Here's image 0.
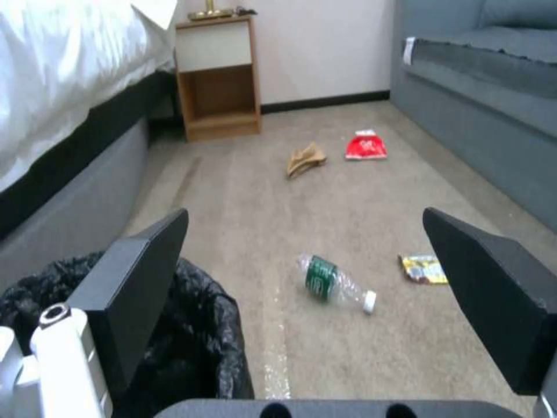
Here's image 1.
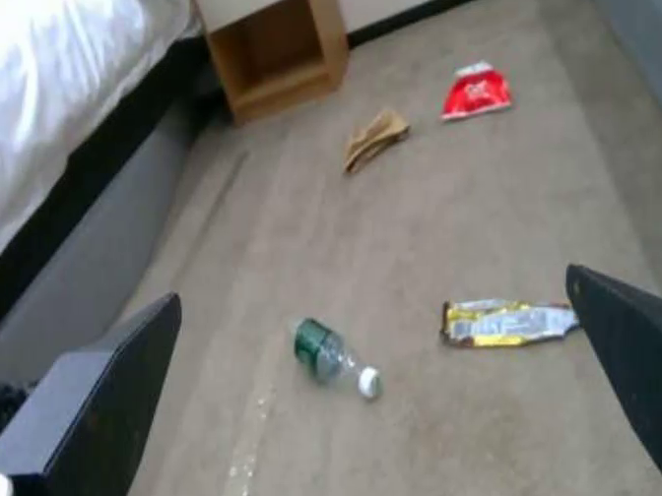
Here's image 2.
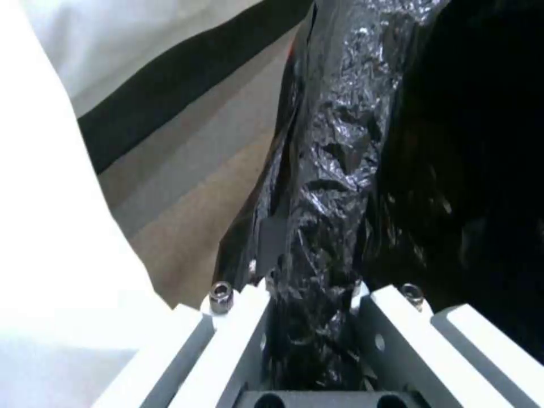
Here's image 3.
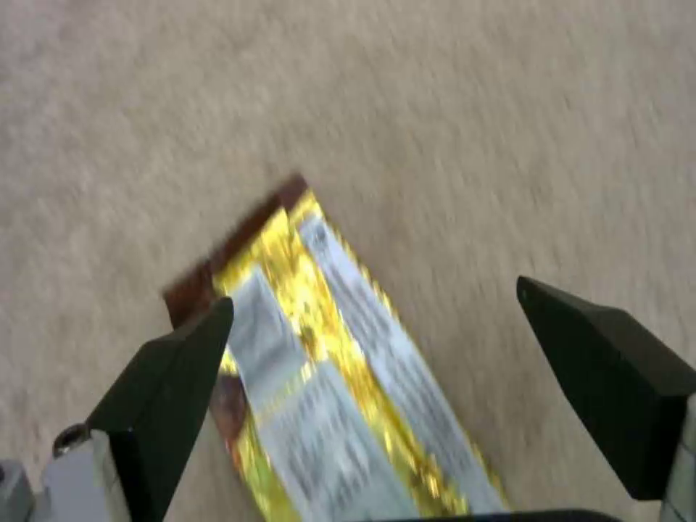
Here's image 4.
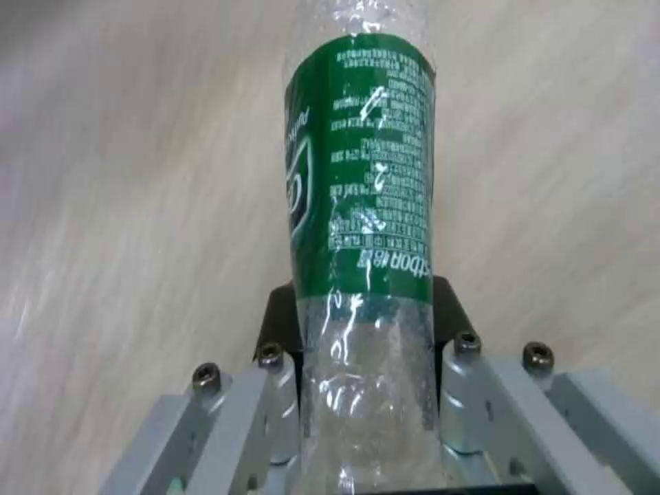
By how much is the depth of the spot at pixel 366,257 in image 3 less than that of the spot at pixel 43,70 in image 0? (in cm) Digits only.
42.8

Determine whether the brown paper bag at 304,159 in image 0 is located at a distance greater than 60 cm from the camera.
Yep.

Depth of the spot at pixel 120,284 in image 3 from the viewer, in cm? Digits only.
14.6

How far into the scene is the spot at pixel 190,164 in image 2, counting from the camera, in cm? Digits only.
48.7

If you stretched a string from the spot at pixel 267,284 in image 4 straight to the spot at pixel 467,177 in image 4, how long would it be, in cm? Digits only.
14.0

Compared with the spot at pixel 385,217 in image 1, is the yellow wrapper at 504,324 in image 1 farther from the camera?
Nope.

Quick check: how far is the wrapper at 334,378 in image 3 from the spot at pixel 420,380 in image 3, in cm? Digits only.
3.1

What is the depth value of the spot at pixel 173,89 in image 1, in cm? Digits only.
161.9

